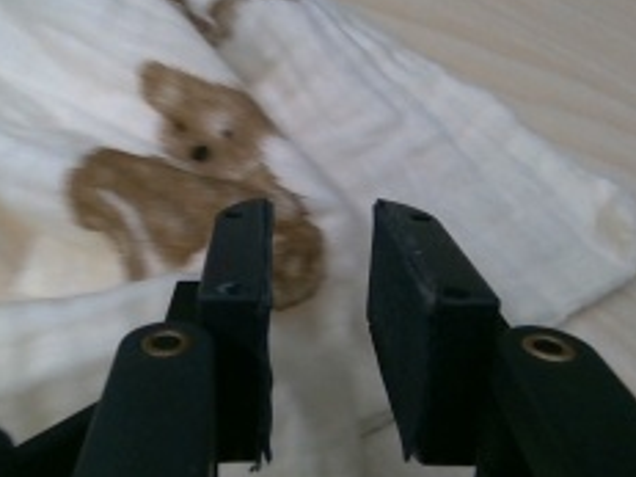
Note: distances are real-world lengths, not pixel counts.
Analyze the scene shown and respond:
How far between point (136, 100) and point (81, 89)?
0.020 m

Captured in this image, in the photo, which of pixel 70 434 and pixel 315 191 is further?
pixel 315 191

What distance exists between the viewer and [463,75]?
0.599 feet

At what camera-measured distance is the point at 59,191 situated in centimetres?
12.6

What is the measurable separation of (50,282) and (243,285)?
8.7cm

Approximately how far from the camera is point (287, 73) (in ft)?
0.596

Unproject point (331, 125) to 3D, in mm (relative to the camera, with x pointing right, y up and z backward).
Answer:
(4, 33, -173)

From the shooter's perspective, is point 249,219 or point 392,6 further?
point 392,6

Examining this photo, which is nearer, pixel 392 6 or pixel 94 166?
pixel 94 166

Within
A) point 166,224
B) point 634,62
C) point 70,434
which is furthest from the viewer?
point 634,62

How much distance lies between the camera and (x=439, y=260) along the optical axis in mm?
82

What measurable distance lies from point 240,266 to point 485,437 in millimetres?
37

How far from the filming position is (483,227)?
0.521ft

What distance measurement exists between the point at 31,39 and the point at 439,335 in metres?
0.142

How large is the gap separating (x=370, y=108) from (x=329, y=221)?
2.70 inches

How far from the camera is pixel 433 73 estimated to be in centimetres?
18.3

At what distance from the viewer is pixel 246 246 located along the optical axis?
3.30 inches

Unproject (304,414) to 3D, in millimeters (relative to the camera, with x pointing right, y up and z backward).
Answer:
(-3, -31, -107)

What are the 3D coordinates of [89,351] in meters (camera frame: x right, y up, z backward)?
(-0.048, -0.024, -0.122)

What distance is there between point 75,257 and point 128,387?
86 mm

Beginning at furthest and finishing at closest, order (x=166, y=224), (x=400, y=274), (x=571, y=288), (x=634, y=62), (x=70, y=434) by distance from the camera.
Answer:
(x=634, y=62) → (x=571, y=288) → (x=166, y=224) → (x=400, y=274) → (x=70, y=434)

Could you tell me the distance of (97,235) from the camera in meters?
0.127

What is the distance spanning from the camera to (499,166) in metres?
0.167
